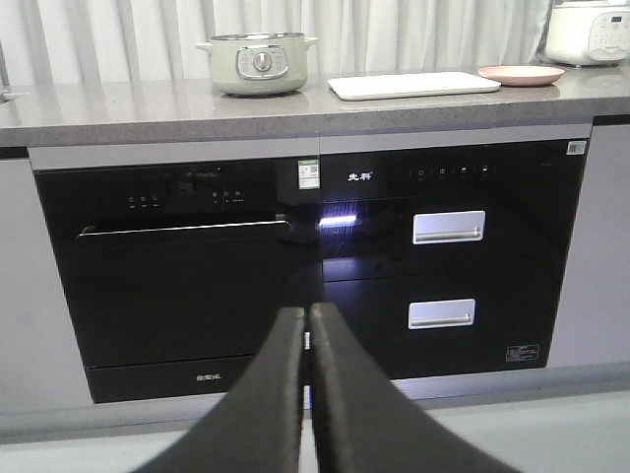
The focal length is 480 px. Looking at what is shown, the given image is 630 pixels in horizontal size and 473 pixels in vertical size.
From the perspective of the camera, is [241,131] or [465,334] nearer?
[241,131]

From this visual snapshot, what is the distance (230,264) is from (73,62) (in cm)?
90.6

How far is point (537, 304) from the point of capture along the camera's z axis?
121.1 centimetres

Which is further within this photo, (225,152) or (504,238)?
(504,238)

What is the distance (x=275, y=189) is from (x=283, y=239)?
0.119 meters

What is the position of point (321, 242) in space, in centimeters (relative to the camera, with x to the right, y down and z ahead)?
(4.0, 6.1, 110.0)

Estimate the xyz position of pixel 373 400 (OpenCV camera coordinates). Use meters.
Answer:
(0.010, 0.028, 0.073)

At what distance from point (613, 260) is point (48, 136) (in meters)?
1.275

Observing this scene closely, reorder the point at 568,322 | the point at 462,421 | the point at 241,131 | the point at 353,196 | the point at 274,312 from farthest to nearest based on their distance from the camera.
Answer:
the point at 462,421, the point at 568,322, the point at 274,312, the point at 353,196, the point at 241,131

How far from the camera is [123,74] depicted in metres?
1.555

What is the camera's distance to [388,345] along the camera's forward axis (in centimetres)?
124.5

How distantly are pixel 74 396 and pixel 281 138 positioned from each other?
82.1 centimetres

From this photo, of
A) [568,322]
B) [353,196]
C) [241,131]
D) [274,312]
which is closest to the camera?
[241,131]

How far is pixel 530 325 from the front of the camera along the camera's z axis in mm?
1259

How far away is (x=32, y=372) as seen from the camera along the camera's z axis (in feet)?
3.827

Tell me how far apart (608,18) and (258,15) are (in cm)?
100.0

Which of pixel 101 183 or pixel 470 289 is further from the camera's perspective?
pixel 470 289

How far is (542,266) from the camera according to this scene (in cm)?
116.7

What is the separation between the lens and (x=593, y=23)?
1.347 metres

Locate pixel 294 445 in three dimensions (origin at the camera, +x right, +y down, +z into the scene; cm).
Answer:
(-0.1, 3.1, 6.5)

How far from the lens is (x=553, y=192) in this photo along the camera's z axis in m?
1.092

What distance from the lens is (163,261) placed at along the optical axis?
42.37 inches

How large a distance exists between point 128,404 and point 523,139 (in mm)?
1130
